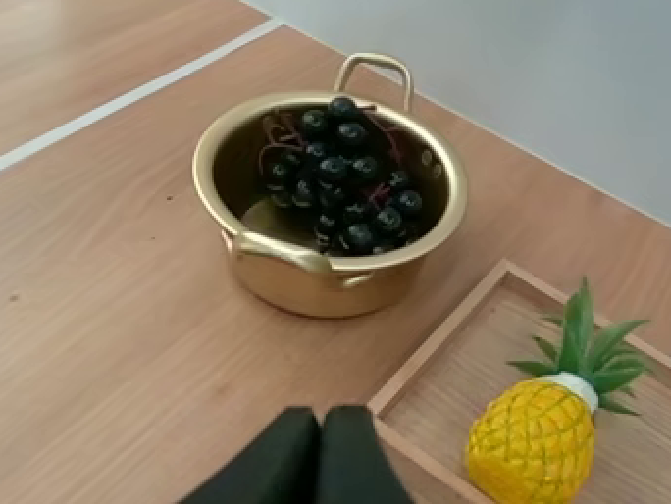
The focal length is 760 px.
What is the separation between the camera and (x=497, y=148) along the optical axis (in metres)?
0.61

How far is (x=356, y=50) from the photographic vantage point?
26.49 inches

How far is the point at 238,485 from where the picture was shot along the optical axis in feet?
0.29

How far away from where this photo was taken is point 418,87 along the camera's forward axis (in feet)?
2.13

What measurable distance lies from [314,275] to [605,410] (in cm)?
18.7

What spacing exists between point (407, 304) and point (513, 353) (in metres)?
0.07

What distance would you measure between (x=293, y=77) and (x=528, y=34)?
204 millimetres

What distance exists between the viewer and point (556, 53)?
54.8 cm

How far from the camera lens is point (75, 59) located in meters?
0.64

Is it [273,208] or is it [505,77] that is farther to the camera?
[505,77]

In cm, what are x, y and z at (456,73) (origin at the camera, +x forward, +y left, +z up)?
(61.8, -10.0, 14.7)

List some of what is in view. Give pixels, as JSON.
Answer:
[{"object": "pot", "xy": [330, 255]}]

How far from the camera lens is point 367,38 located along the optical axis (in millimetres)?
658

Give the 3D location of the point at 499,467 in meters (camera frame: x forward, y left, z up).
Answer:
(0.349, -0.076, -0.100)

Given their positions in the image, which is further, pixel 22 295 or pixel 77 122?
pixel 77 122

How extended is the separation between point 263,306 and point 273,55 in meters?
0.29

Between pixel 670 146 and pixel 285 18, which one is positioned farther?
pixel 285 18

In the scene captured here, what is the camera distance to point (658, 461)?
0.41 m
